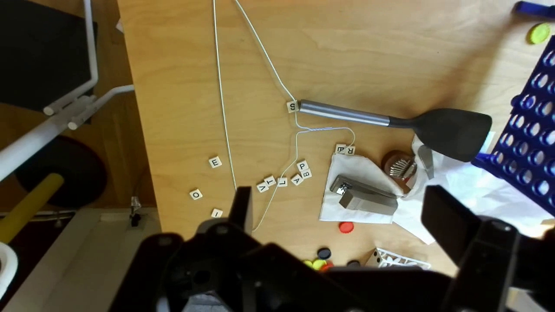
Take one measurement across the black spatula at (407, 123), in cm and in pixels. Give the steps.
Real size ≈ 33.4 cm
Endpoints: (300, 100), (484, 140)
Size in the image = √((484 − 300)² + (140 − 100)²) = 188 px
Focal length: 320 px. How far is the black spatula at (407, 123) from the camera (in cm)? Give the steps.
Distance from the camera = focal length × real size ÷ size in the image = 320 × 33.4 ÷ 188 = 56.9 cm
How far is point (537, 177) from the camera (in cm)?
49.1
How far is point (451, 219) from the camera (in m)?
0.13
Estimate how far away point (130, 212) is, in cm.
146.3
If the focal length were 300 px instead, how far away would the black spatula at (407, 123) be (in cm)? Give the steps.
Distance from the camera = focal length × real size ÷ size in the image = 300 × 33.4 ÷ 188 = 53.3 cm
